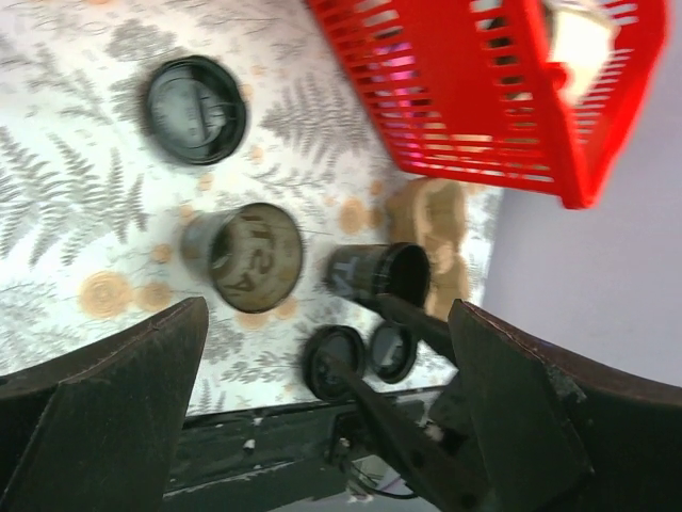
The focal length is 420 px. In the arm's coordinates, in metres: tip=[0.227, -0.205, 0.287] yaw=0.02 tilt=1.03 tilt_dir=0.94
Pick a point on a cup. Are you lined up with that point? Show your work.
Cup: at (363, 272)
Going straight down, the gripper lands at: (98, 250)
Offset right in the picture ~ 0.227 m
Offset up in the picture ~ -0.033 m
Picture right, in the arm's axes = (cos(yaw), sin(yaw)) = (cos(0.02), sin(0.02)) = (1.000, 0.020)
Picture up, in the arm's axes = (-sin(yaw), cos(yaw)) = (-0.020, 1.000)
Move = offset right * picture right + offset up * picture up = 0.227 * (1.000, 0.020) + (-0.033) * (-0.020, 1.000) = (0.228, -0.028) m
Goal = tip + move = (0.227, -0.205) + (0.228, -0.028) = (0.455, -0.233) m
Distance to move = sqrt(0.228**2 + (-0.028)**2) = 0.230 m
Lined up (within 0.02 m)? 0.230 >= 0.02, so no
